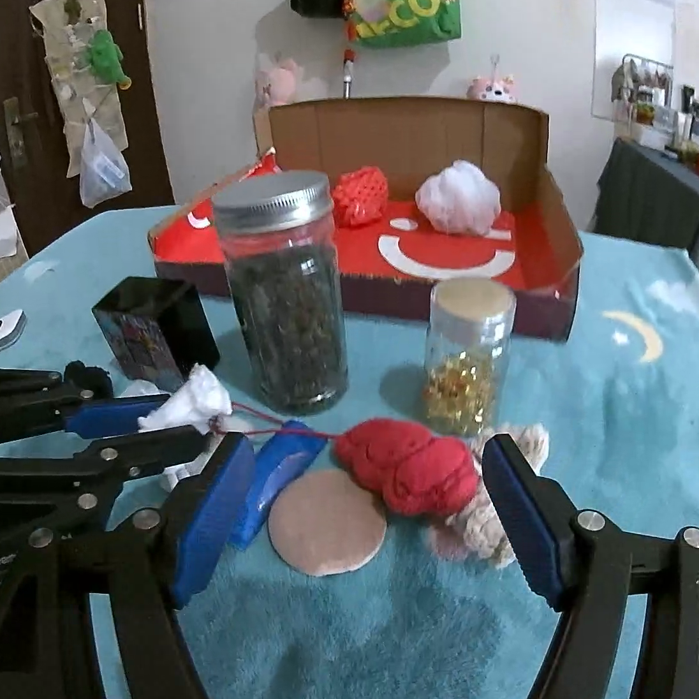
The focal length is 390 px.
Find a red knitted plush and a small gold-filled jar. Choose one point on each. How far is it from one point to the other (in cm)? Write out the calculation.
Red knitted plush: at (423, 472), depth ≈ 15.4 cm
Small gold-filled jar: at (469, 312), depth ≈ 16.6 cm
Offset across the image ≈ 7.0 cm
Depth offset = 16.6 − 15.4 = 1.2 cm
Distance = √(offset across the image² + depth offset²) = √(7.0² + 1.2²) = 7.1 cm
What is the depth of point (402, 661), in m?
0.116
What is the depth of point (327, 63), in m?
1.130
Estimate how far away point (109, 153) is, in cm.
108.8
